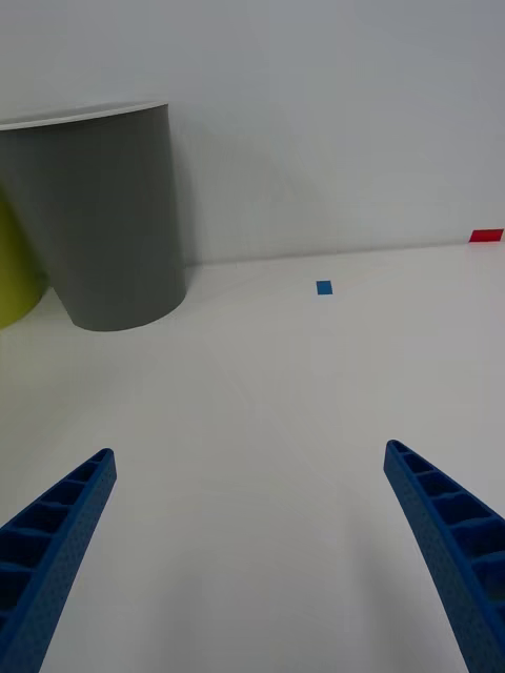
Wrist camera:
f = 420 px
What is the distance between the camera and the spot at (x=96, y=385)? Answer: about 45.8 cm
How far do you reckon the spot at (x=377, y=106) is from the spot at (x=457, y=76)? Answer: about 9.1 cm
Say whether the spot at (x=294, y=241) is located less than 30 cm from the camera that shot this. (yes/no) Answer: no
